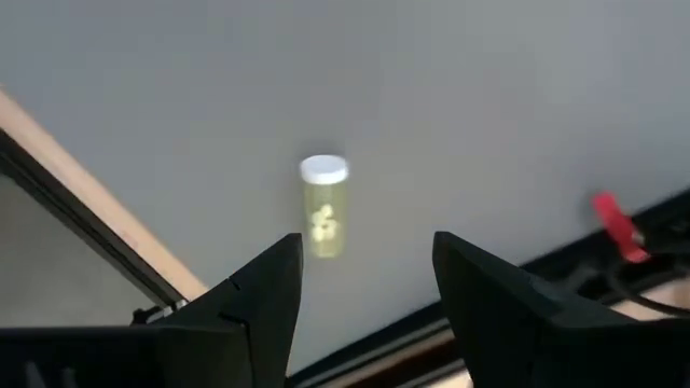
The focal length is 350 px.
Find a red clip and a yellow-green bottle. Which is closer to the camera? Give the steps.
Red clip: pixel (615, 220), depth ≈ 23.6 cm
Yellow-green bottle: pixel (325, 216), depth ≈ 21.4 cm
Depths: 21.4 < 23.6
Closer to the camera: yellow-green bottle
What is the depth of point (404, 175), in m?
0.22
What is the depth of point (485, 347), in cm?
7.8
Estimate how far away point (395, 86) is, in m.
0.20
